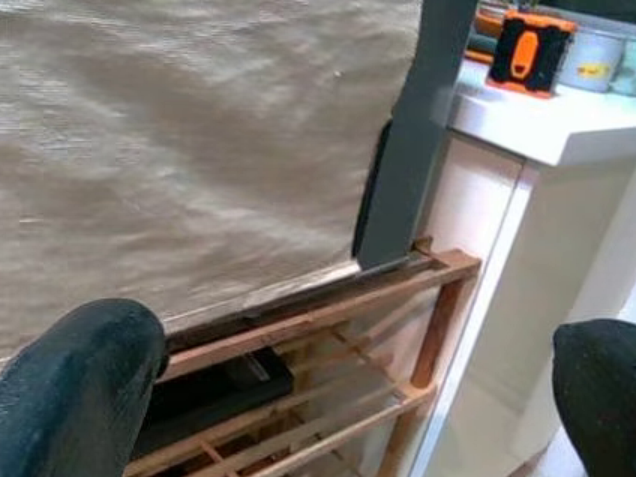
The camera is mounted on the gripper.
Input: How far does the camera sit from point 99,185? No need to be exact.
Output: ~0.32 metres
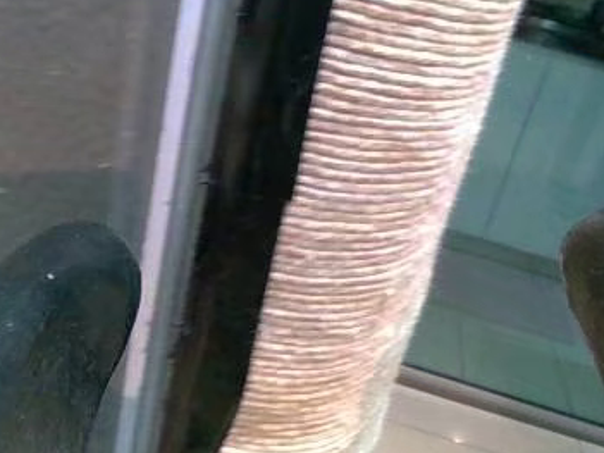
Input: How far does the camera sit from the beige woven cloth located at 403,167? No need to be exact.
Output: ~0.10 metres
